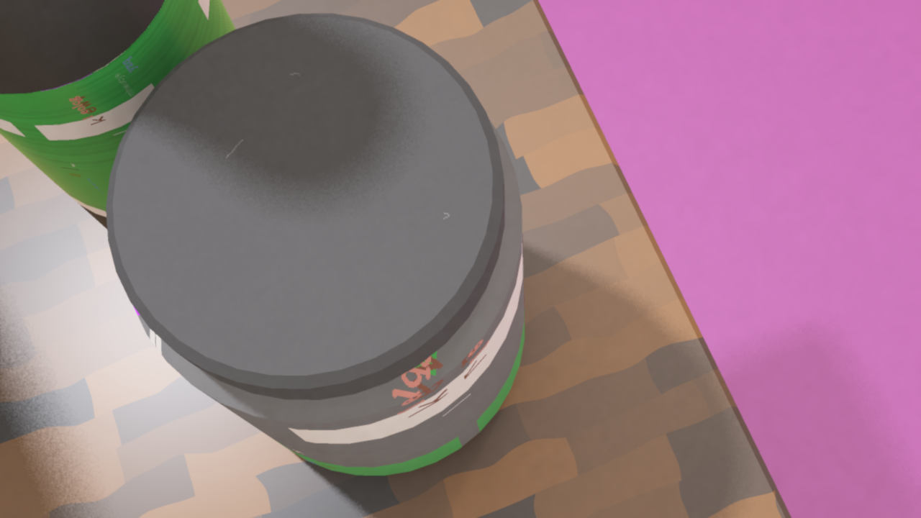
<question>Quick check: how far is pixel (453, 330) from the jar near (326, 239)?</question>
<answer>It comes to 0.029m.</answer>
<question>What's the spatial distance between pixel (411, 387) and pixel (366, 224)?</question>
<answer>Around 0.033m.</answer>
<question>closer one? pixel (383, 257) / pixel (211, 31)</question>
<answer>Pixel (383, 257), it seems.</answer>
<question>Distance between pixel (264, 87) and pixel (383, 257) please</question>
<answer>Around 0.042m.</answer>
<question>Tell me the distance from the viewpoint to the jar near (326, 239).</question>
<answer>The jar near (326, 239) sits about 0.206m away.</answer>
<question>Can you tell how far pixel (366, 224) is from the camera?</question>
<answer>Estimated at 0.206m.</answer>
